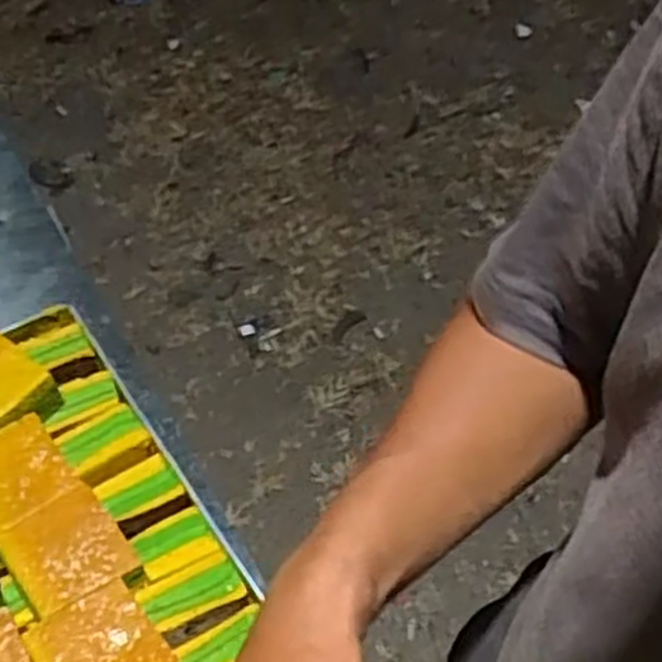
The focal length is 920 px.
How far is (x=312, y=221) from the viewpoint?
2097 millimetres

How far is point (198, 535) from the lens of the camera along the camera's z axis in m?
0.614

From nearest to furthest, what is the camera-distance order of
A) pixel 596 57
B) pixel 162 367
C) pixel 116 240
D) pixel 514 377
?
1. pixel 514 377
2. pixel 162 367
3. pixel 116 240
4. pixel 596 57

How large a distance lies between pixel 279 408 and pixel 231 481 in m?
0.184

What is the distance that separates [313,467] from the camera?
1.696 metres

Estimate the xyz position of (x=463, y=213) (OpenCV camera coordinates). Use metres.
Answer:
(0.282, -0.246, 2.105)

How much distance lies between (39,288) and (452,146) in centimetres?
149.5

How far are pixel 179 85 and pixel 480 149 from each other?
78.0 cm

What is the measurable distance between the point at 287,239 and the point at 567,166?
1.670m

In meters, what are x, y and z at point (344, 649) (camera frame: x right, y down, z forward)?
(0.006, 0.124, 0.347)

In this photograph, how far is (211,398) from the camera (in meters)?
1.774

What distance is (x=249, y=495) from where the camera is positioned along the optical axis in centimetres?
165.3

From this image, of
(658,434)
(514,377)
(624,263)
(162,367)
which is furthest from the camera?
(162,367)

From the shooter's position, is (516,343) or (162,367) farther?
(162,367)

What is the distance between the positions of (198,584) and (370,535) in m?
0.242

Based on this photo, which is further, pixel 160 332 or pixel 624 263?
pixel 160 332

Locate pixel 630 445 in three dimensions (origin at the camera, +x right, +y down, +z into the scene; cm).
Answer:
(10.7, 4.2, 33.9)

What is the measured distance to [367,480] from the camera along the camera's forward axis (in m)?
0.405

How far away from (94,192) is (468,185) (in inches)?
33.88

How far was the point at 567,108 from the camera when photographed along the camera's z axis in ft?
7.552

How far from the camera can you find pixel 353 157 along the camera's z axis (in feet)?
7.334

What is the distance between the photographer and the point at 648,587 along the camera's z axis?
1.029 feet

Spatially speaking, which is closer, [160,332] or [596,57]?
[160,332]
